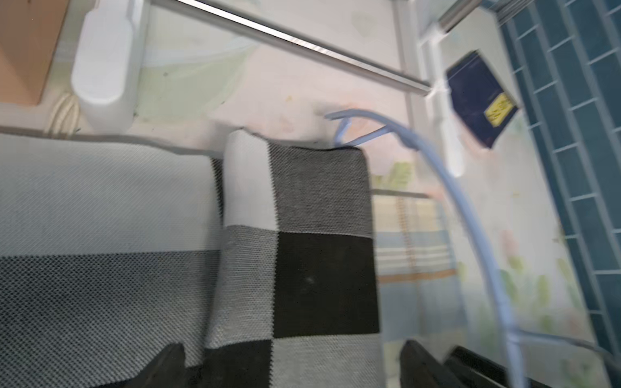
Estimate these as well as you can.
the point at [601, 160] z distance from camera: 51.9 centimeters.
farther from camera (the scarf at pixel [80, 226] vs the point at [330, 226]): The point at [330, 226].
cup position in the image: No cup in view.
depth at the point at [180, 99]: 24.1 centimeters.
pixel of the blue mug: Blue mug not visible.
